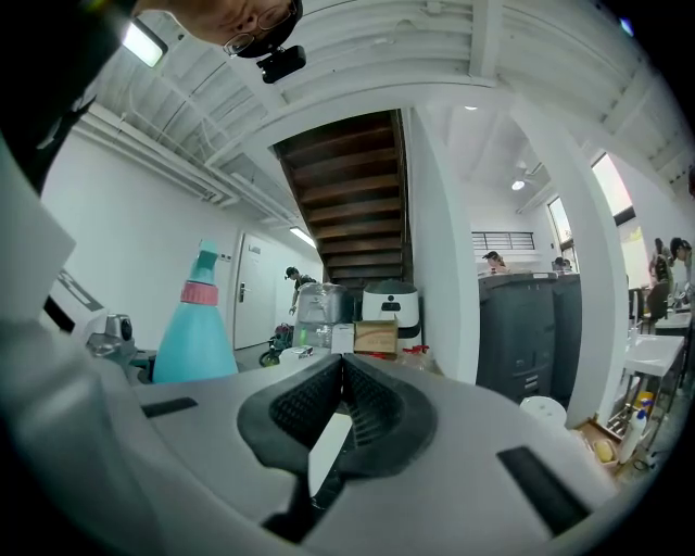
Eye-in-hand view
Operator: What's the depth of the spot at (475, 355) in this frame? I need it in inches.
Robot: 22.5 inches.
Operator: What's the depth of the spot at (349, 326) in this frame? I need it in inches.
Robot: 50.3 inches.
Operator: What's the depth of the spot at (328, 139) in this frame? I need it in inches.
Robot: 52.4 inches.
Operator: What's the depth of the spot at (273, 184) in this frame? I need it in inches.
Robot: 83.9 inches.
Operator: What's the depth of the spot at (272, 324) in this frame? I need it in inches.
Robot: 119.5 inches.
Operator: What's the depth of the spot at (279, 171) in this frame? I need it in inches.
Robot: 65.0 inches.
